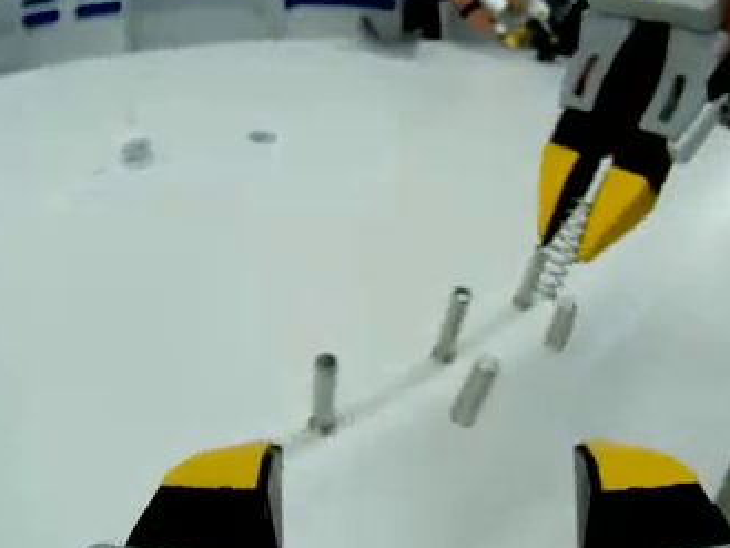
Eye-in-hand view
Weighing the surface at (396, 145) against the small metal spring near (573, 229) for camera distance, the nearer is the small metal spring near (573, 229).
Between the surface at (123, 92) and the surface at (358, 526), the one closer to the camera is the surface at (358, 526).
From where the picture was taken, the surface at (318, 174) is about 514 mm away.
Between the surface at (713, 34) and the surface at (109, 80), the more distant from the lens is the surface at (109, 80).
